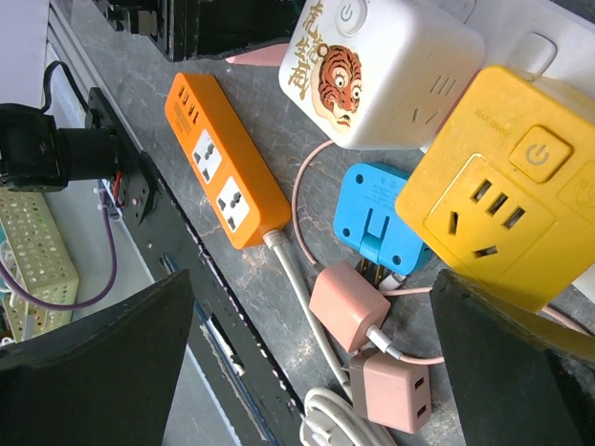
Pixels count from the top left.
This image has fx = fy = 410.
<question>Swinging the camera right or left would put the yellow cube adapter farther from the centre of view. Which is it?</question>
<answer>Left.</answer>
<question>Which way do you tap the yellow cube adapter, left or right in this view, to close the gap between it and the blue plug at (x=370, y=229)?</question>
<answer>Left.</answer>
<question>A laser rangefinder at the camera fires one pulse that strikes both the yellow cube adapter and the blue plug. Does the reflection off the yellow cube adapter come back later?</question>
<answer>No.</answer>
